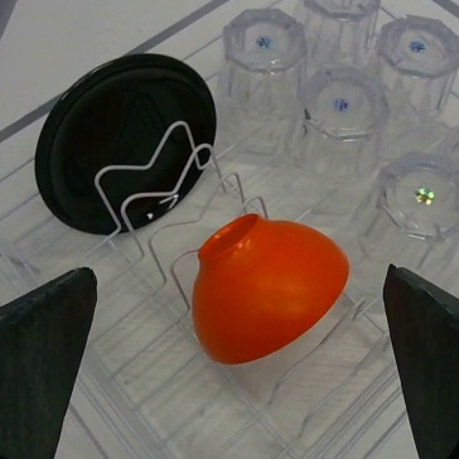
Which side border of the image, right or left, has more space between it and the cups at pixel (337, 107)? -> Left
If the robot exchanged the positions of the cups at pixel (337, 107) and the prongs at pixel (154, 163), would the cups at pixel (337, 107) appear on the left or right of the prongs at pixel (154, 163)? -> Left
